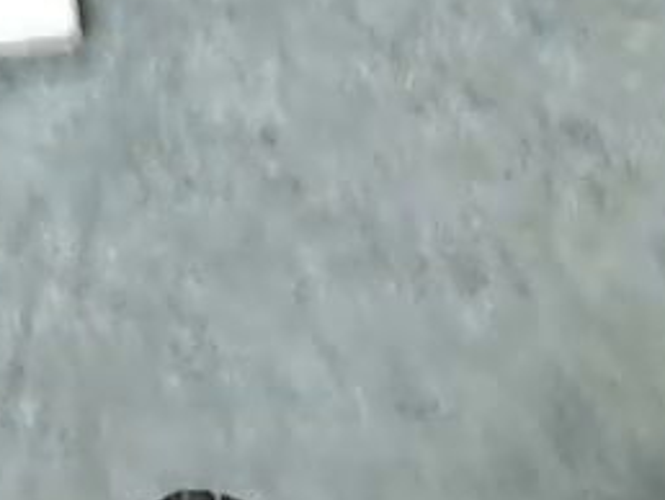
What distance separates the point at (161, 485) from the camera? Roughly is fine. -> Approximately 0.26 meters.
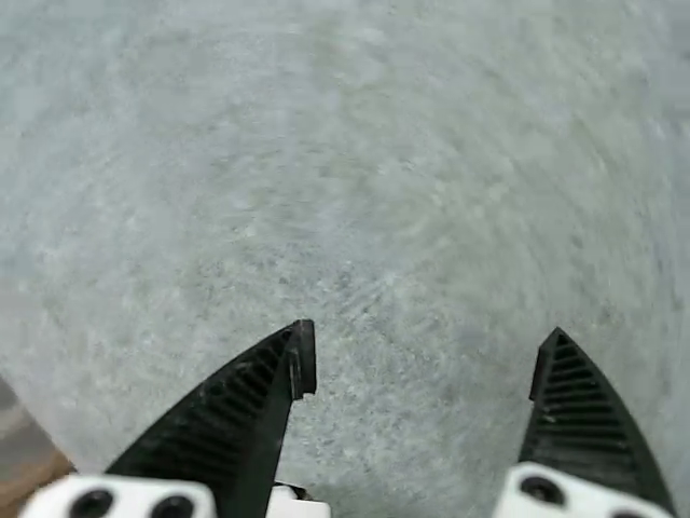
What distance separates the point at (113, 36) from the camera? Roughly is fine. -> Approximately 0.27 meters.
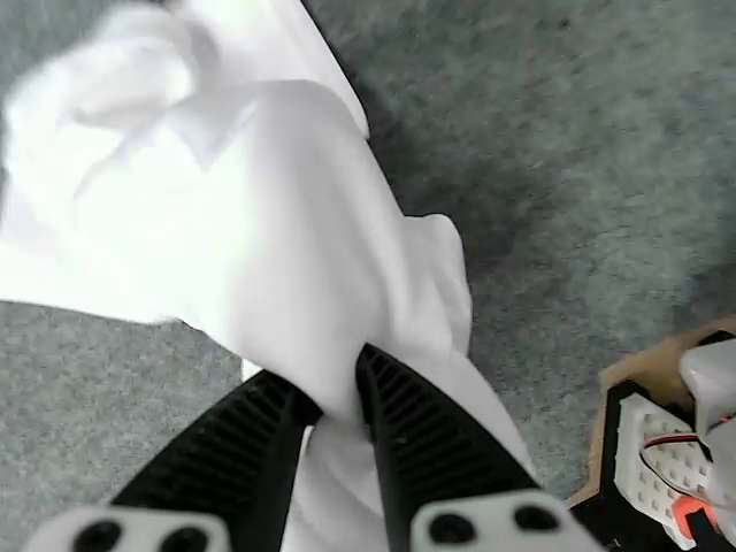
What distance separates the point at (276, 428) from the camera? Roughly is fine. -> Approximately 0.10 meters.
